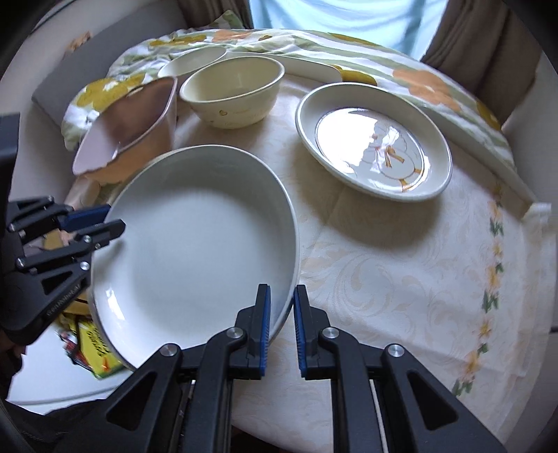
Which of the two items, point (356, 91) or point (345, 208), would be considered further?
point (356, 91)

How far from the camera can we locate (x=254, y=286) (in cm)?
14.1

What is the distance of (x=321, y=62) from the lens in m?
0.565

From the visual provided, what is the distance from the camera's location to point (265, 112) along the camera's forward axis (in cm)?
20.0

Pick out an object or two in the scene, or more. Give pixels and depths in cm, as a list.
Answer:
- round table (401, 279): 15.6 cm
- flowered quilt (419, 80): 52.6 cm

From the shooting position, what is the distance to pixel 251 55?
0.240m

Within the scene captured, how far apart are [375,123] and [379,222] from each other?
13.2 cm

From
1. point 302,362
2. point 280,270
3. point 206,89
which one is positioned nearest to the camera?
point 302,362

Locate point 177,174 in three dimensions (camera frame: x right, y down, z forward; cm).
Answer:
(-8.9, -5.5, 16.4)

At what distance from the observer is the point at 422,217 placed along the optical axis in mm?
173

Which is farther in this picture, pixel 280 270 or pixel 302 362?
pixel 280 270

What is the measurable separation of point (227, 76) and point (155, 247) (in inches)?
8.71

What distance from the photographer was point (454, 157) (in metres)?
0.195

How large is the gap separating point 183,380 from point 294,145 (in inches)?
8.38

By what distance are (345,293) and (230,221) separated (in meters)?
0.103

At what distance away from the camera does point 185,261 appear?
0.497 feet

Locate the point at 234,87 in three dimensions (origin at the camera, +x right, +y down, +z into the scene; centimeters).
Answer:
(-5.9, -19.4, 22.2)

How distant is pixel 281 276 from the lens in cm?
13.4
